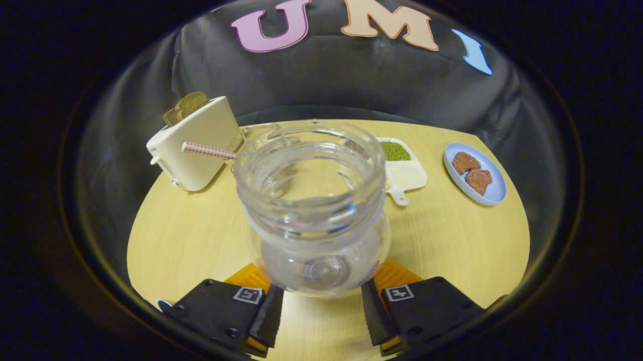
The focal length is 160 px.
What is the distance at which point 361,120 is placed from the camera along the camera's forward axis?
0.418m

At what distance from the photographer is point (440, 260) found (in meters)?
0.165

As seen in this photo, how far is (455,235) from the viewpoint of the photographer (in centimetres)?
18.3

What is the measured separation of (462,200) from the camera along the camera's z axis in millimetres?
219

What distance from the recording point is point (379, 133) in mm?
366

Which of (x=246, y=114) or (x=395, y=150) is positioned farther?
(x=246, y=114)

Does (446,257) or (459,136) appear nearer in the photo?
(446,257)

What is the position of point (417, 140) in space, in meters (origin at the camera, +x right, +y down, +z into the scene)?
(0.219, -0.128, 0.339)

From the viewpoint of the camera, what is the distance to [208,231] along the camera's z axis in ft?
0.756

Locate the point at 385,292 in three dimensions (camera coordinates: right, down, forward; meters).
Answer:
(0.032, 0.066, 0.068)

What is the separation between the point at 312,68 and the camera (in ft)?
1.370

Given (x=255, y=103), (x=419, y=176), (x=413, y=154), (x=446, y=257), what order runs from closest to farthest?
(x=446, y=257), (x=419, y=176), (x=413, y=154), (x=255, y=103)

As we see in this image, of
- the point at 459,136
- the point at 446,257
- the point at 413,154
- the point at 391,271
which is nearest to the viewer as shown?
the point at 391,271

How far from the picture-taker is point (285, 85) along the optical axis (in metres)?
0.486

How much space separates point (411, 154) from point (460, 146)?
0.170m

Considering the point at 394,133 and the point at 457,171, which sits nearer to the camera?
the point at 457,171

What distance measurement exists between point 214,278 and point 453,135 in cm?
68.1

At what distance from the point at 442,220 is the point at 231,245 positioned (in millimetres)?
332

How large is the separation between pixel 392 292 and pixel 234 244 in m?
0.235

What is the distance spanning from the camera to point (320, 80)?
1.500 feet

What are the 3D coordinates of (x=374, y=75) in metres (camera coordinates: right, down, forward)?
(0.162, -0.424, 0.406)

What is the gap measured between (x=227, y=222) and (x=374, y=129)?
403mm

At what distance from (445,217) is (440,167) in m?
0.130
